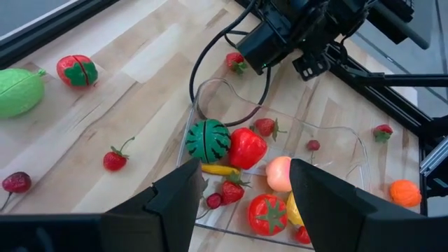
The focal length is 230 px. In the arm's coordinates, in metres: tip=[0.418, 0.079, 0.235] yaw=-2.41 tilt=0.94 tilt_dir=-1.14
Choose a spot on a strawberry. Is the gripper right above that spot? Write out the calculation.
Strawberry: pixel (265, 127)
Spot straight below the gripper: (169, 225)
Error right in the image ≈ 0.136 m
Error up in the image ≈ 0.157 m
Image right, in the arm's axes = (cos(yaw), sin(yaw)) = (cos(-2.41), sin(-2.41)) = (-0.744, -0.668)
Image up, in the arm's axes = (-sin(yaw), cos(yaw)) = (0.668, -0.744)
Move = error right × image right + error up × image up = 0.136 × (-0.744, -0.668) + 0.157 × (0.668, -0.744) = (0.004, -0.208) m
Target = tip + move = (0.418, 0.079) + (0.004, -0.208) = (0.422, -0.129) m
Distance to move = √(0.004² + (-0.208)²) = 0.208 m
Lined up (within 0.02 m)? 0.208 ≥ 0.02, so no
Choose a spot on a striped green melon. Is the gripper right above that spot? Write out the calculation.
Striped green melon: pixel (206, 139)
Spot straight below the gripper: (169, 225)
Error right in the image ≈ 0.024 m
Error up in the image ≈ 0.095 m
Image right, in the arm's axes = (cos(yaw), sin(yaw)) = (cos(-2.41), sin(-2.41)) = (-0.744, -0.668)
Image up, in the arm's axes = (-sin(yaw), cos(yaw)) = (0.668, -0.744)
Move = error right × image right + error up × image up = 0.024 × (-0.744, -0.668) + 0.095 × (0.668, -0.744) = (0.046, -0.087) m
Target = tip + move = (0.418, 0.079) + (0.046, -0.087) = (0.464, -0.008) m
Distance to move = √(0.046² + (-0.087)²) = 0.098 m
Lined up (within 0.02 m)? 0.098 ≥ 0.02, so no
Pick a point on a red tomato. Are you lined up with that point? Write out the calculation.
Red tomato: pixel (268, 213)
Spot straight below the gripper: (169, 225)
Error right in the image ≈ 0.115 m
Error up in the image ≈ 0.014 m
Image right, in the arm's axes = (cos(yaw), sin(yaw)) = (cos(-2.41), sin(-2.41)) = (-0.744, -0.668)
Image up, in the arm's axes = (-sin(yaw), cos(yaw)) = (0.668, -0.744)
Move = error right × image right + error up × image up = 0.115 × (-0.744, -0.668) + 0.014 × (0.668, -0.744) = (-0.076, -0.087) m
Target = tip + move = (0.418, 0.079) + (-0.076, -0.087) = (0.342, -0.008) m
Distance to move = √((-0.076)² + (-0.087)²) = 0.116 m
Lined up (within 0.02 m)? 0.116 ≥ 0.02, so no
